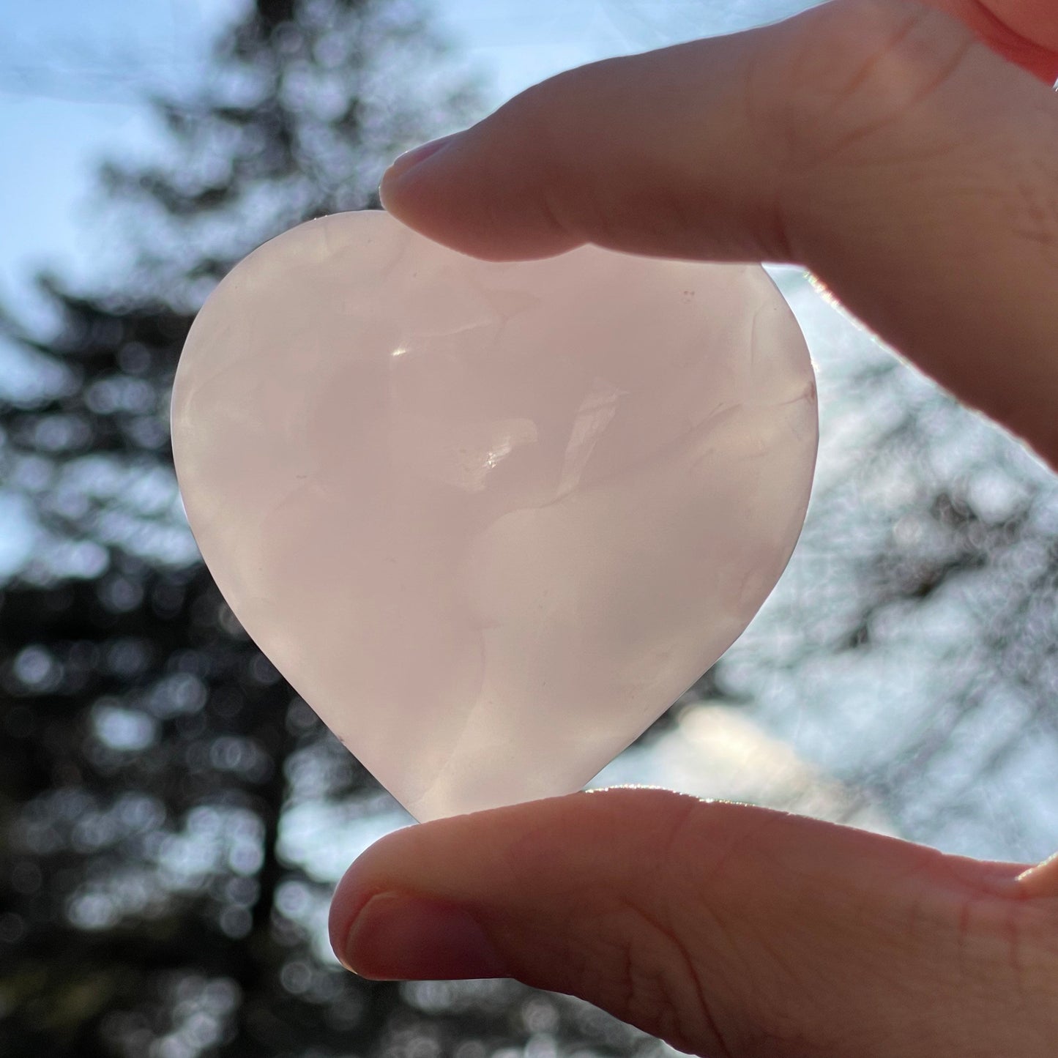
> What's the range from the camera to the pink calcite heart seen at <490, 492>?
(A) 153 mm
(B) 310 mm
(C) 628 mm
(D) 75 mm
A
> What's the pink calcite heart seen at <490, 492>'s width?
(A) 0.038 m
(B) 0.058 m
B
